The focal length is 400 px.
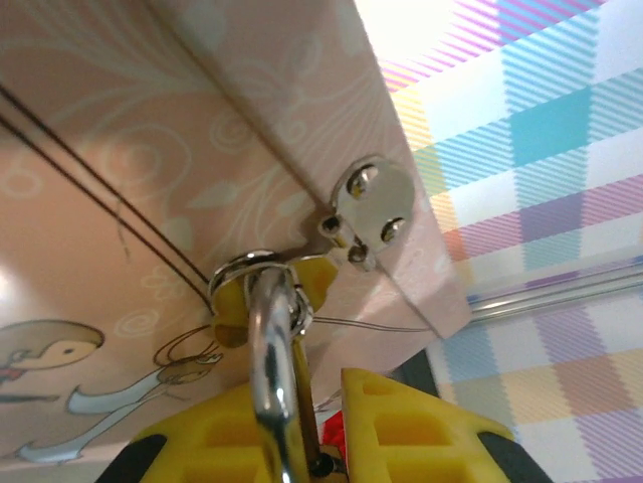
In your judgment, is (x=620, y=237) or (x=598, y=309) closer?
(x=620, y=237)

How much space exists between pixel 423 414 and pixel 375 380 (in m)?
0.01

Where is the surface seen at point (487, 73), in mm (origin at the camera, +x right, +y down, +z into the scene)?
(182, -178, 413)

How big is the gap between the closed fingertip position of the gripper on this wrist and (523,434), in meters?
0.72

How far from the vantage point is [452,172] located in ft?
1.70

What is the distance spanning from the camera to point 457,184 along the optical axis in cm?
53.5

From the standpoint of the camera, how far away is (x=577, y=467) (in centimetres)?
60.1

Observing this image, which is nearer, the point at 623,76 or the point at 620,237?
the point at 623,76

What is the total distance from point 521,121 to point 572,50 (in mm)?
84

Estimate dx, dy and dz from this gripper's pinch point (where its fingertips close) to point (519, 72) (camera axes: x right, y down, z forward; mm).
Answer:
(215, -215, 321)

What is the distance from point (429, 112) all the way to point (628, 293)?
0.56m

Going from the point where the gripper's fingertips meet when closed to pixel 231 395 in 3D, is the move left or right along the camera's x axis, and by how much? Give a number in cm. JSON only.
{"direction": "left", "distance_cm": 1.7}

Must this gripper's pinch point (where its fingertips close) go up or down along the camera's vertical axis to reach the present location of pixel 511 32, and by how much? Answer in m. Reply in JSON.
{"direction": "up", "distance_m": 0.240}

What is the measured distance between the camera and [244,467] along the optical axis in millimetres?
57

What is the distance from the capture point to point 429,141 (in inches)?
18.78

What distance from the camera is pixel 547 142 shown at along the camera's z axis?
486mm

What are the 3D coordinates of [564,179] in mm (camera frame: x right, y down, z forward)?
(341, -87, 537)

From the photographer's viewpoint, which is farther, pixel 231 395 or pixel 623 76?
pixel 623 76

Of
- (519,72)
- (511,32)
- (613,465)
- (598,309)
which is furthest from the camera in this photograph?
(598,309)

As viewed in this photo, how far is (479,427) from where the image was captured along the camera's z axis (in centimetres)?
6.4

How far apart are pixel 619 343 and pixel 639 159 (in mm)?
336

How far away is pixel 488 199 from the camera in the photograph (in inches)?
22.09

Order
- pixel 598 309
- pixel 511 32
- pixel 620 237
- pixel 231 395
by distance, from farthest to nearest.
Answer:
pixel 598 309 → pixel 620 237 → pixel 511 32 → pixel 231 395

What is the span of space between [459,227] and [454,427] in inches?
22.80

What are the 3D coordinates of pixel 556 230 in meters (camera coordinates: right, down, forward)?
(0.381, -0.019, 0.621)

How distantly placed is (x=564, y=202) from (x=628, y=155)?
95 mm

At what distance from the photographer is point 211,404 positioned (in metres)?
0.07
